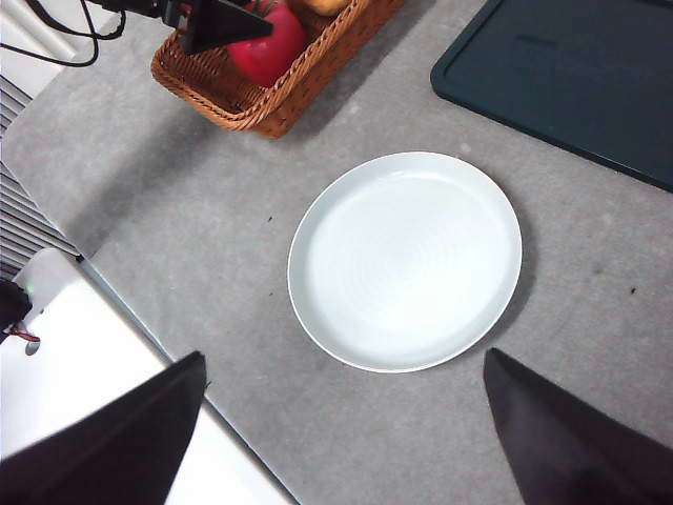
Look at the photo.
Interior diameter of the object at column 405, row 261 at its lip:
18 cm
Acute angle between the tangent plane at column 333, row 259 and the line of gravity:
89°
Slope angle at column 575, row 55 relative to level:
1°
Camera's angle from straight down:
33°
